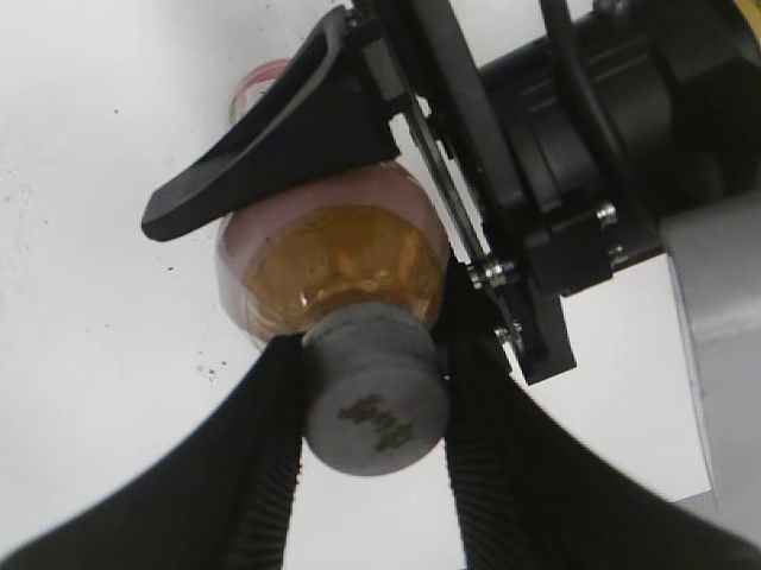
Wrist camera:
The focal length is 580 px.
Using a camera-centered coordinate system with x right, y down, z forward, where is the bottle, in millimetres?
-12, -1, 130

